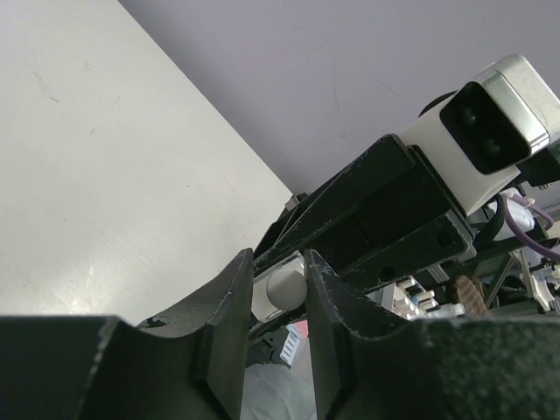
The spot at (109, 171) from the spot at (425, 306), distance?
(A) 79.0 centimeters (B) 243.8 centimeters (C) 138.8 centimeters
(A)
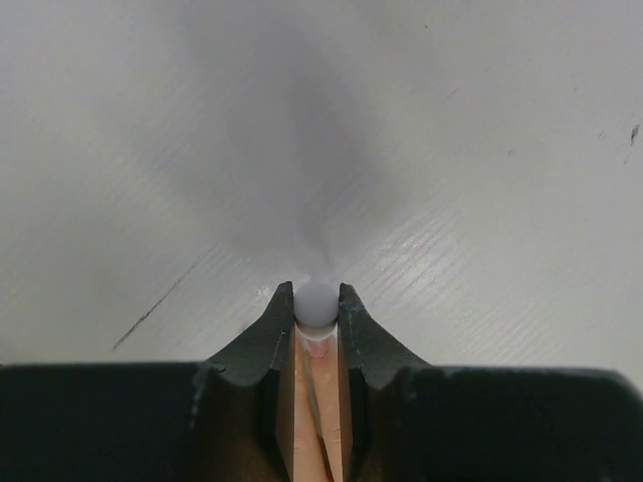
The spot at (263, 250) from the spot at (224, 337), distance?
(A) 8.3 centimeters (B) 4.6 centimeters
(B)
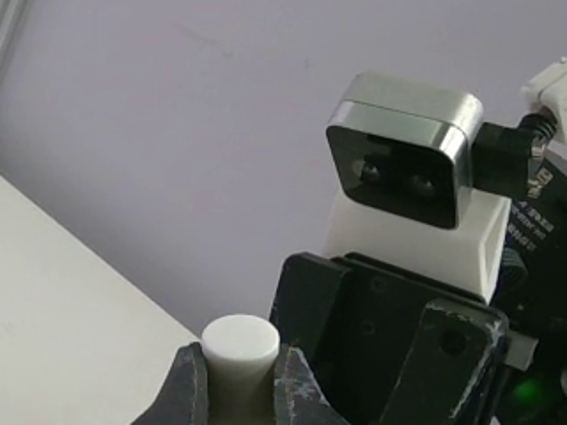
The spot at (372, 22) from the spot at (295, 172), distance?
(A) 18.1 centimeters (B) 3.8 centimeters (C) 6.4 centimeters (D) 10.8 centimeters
(A)
